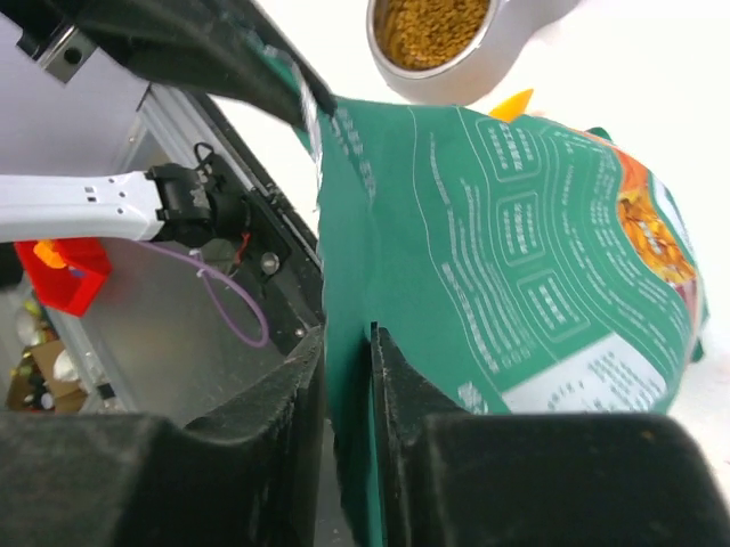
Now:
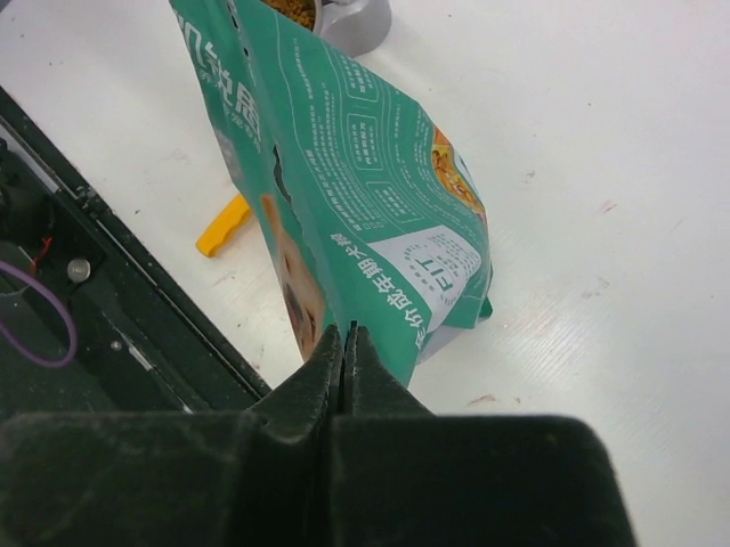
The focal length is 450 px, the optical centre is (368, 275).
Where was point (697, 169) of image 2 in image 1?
out of view
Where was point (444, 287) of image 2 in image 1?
hidden
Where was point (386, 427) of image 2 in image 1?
on the gripper
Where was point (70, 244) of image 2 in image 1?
[263, 239]
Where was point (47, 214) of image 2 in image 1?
[244, 213]
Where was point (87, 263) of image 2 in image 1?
[275, 257]
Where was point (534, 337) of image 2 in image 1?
out of view
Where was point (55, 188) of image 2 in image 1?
[250, 187]
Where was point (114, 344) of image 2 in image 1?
[298, 332]
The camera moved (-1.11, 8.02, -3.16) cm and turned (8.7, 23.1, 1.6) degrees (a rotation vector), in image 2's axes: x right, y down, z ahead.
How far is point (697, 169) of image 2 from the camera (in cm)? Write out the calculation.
Match in image 1: out of view, so can't triangulate
Depth ≈ 44.2 cm
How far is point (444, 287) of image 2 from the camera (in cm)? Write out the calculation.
Match in image 1: hidden, so can't triangulate
Depth ≈ 19.8 cm
